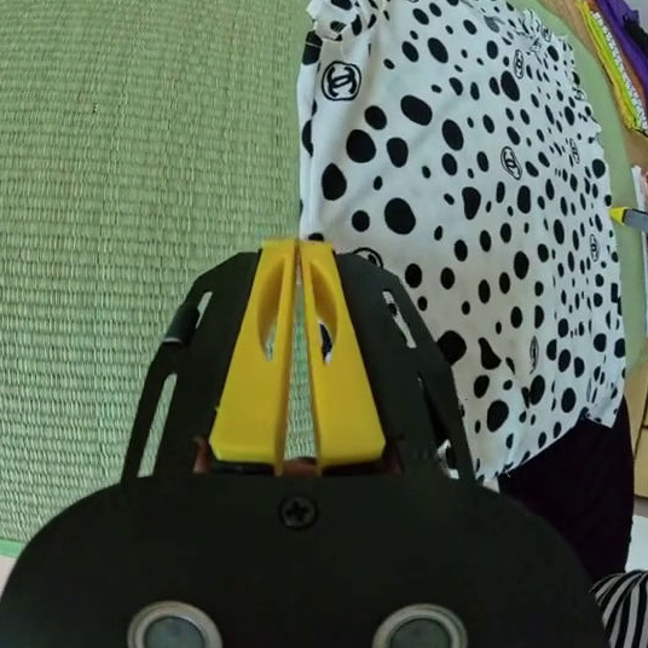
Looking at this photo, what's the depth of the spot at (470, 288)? Approximately 10.9 inches.
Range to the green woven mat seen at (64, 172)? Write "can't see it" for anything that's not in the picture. Roughly 5.6 inches.
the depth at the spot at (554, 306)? About 13.2 inches from the camera.
